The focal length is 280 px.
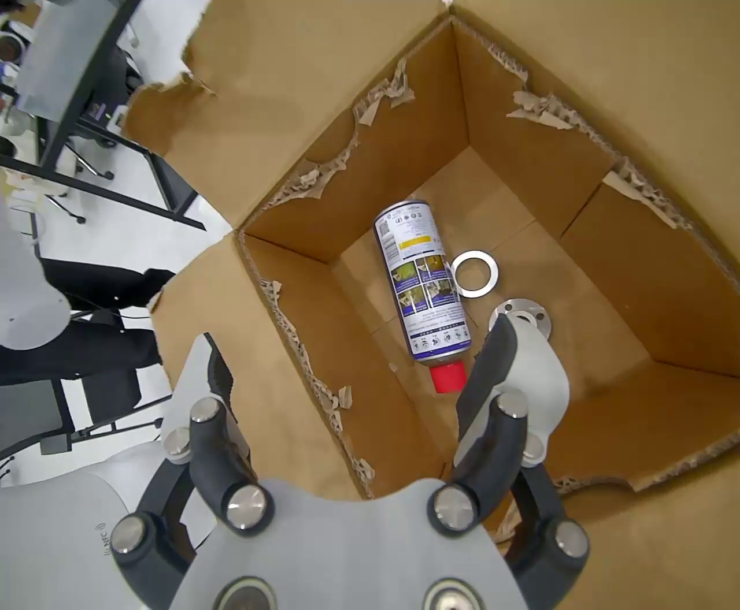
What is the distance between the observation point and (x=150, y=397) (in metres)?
1.34

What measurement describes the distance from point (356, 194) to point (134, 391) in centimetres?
88.2

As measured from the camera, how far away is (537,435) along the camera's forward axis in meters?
0.08

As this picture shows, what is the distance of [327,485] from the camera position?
19.2 cm

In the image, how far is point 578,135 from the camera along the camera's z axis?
15.1cm

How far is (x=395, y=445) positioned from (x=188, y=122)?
322 mm

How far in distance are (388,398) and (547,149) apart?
0.25 m

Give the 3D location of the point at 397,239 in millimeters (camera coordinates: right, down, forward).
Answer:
(30, -65, 283)

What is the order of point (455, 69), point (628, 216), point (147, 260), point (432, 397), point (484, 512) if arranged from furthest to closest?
point (147, 260)
point (432, 397)
point (455, 69)
point (628, 216)
point (484, 512)

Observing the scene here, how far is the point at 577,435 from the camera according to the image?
21.1 cm

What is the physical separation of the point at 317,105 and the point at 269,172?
0.06 metres

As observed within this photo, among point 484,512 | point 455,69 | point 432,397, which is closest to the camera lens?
point 484,512

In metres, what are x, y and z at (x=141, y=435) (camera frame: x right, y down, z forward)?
(-1.115, 0.641, 1.328)

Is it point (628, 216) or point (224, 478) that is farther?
point (628, 216)

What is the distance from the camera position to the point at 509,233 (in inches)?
11.70

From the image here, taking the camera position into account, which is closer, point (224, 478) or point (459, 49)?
point (224, 478)

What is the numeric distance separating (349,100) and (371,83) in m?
0.02

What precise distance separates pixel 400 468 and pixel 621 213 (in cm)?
24.3

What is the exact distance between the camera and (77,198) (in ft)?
5.53

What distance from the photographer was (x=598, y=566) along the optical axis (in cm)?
13.0

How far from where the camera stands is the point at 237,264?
240 millimetres

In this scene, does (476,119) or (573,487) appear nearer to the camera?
(573,487)

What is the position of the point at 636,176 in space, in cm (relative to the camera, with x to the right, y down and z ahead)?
(13.9, -6.7, 13.5)
